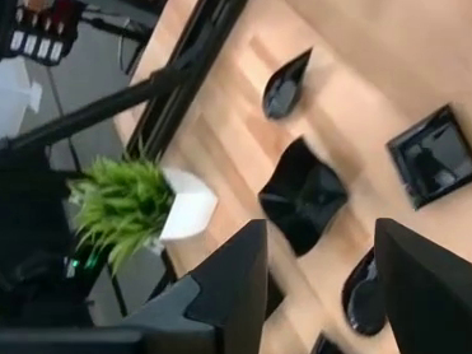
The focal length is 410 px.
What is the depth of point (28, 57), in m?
1.508
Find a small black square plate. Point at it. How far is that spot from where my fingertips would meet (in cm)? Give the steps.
Where the fingertips would meet: at (330, 240), depth ~ 10.9 cm
Small black square plate: at (438, 166), depth ~ 32.5 cm
Ahead = object depth - fingertip depth = 32.5 - 10.9 = 21.6 cm
Right of the fingertips ~ 10.6 cm
Down from the fingertips ~ -2.1 cm
Total distance = sqrt(ahead**2 + right**2 + down**2) = sqrt(21.6**2 + 10.6**2 + (-2.1)**2) = 24.2 cm
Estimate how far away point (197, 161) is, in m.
0.568
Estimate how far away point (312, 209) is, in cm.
39.2
